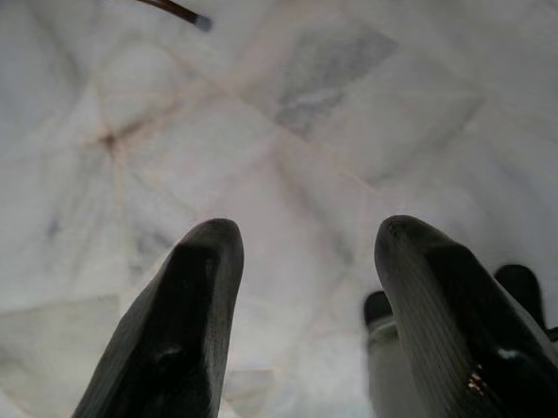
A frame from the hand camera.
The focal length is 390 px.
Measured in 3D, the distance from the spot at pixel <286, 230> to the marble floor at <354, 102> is 27.0 centimeters.
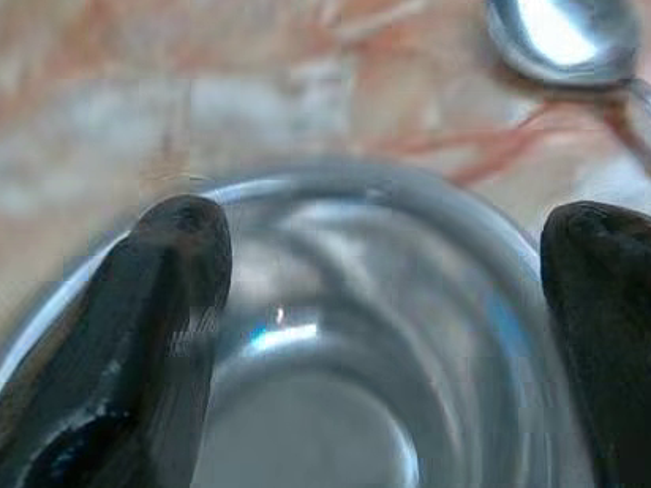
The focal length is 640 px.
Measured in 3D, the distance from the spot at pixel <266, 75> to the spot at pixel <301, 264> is 12.3 centimeters.
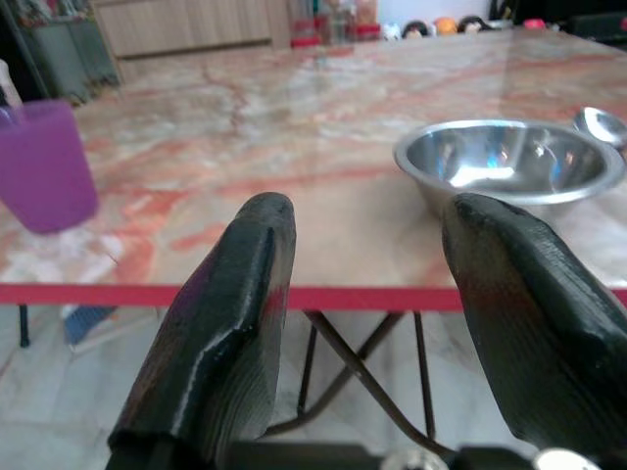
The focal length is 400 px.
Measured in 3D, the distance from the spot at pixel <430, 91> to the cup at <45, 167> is 44.4 centimeters.
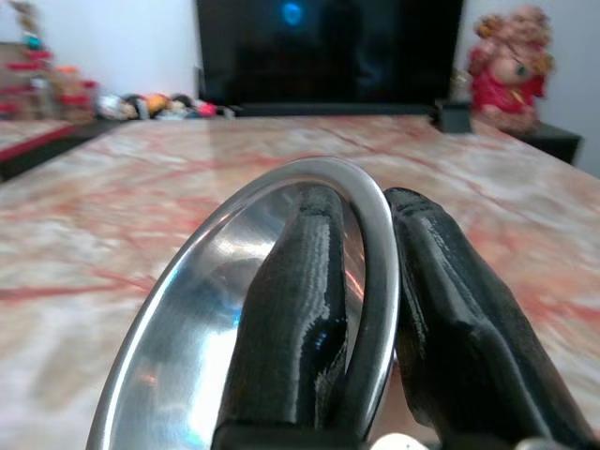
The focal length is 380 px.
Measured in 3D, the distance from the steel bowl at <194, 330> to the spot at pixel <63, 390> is 12.7 centimeters.
